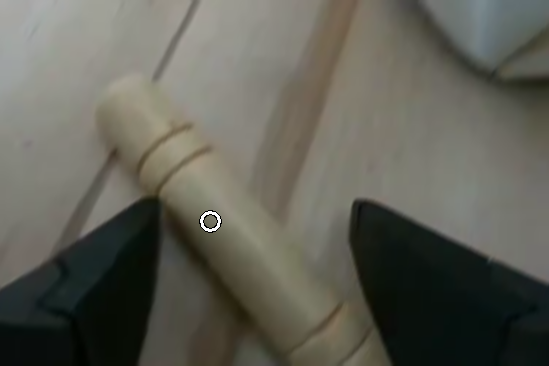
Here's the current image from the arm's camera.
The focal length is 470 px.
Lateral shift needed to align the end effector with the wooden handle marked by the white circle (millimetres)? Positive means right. -11
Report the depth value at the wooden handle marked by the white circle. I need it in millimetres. 102
